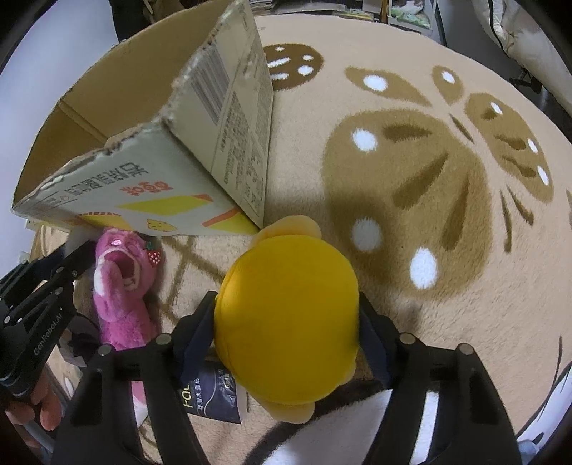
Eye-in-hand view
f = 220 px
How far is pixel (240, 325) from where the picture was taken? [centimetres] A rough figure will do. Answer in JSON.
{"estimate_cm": 9}
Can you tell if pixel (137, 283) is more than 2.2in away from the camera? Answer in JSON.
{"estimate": true}
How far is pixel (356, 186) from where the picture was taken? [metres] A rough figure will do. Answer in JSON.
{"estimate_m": 0.15}
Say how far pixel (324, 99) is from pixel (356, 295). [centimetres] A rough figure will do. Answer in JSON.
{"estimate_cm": 17}
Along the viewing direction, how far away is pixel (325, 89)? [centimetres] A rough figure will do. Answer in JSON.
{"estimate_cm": 17}
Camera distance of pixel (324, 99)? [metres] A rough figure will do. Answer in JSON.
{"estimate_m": 0.17}
